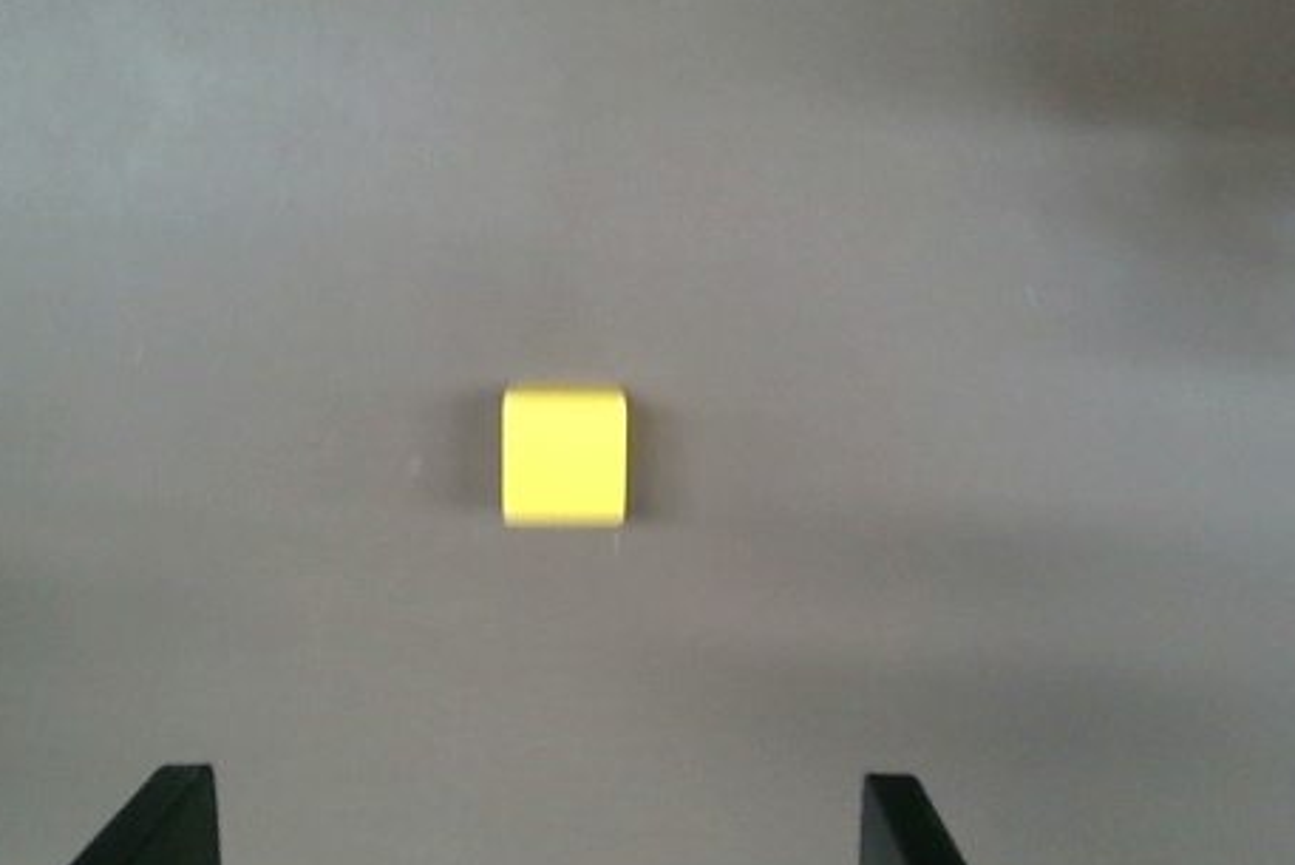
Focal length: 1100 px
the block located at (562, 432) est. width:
0.050 m
